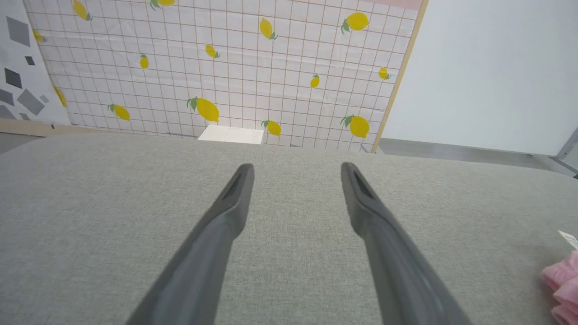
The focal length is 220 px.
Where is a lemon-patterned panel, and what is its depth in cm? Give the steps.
Position in the image: (225, 67)
Opposite edges: (46, 67), (397, 76)
Span in pixels = sqrt((397 - 46)^2 + (76 - 67)^2) = 351 px
Real span: about 114.0 cm
Distance = focal length * real span / span in pixels = 220 * 114.0 / 351 = 71.5 cm
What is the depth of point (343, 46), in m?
0.661
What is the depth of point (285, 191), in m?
0.259
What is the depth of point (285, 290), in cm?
16.5
